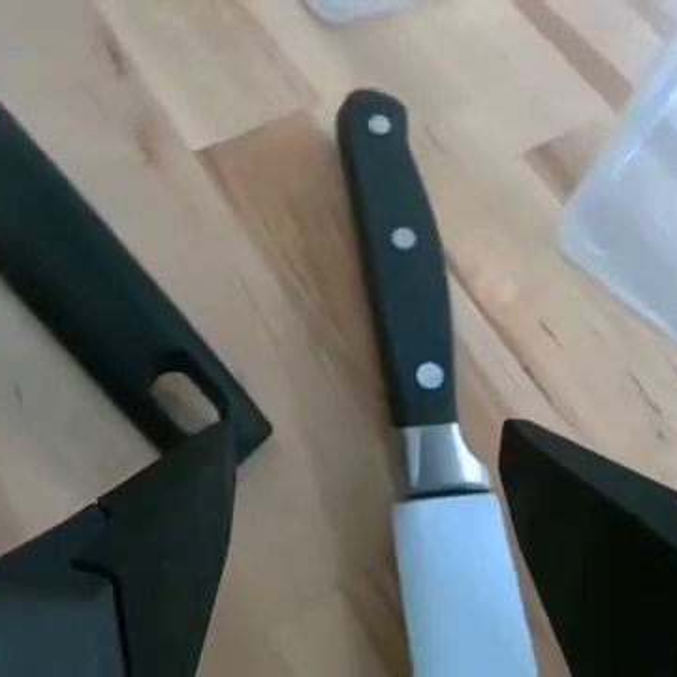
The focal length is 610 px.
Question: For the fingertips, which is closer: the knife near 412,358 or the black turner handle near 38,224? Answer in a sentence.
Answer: Of the two candidates, the knife near 412,358 and the black turner handle near 38,224, the one nearest the TCP is the knife.

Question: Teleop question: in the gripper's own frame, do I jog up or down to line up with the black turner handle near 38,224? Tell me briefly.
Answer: It's up.

